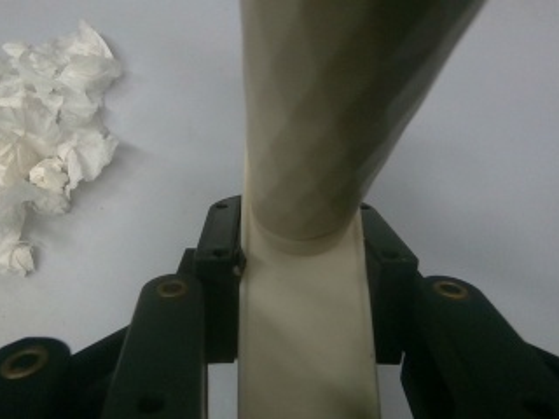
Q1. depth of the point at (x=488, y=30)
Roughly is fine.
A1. Around 23 cm.

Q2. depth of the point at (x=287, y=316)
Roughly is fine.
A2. Around 8 cm.

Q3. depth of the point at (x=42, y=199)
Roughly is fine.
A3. Around 18 cm.

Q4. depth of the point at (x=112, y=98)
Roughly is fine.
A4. Around 21 cm.

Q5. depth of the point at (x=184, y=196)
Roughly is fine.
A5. Around 19 cm.

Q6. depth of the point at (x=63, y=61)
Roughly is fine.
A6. Around 22 cm.

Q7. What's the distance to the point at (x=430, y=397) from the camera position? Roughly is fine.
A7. Around 6 cm.

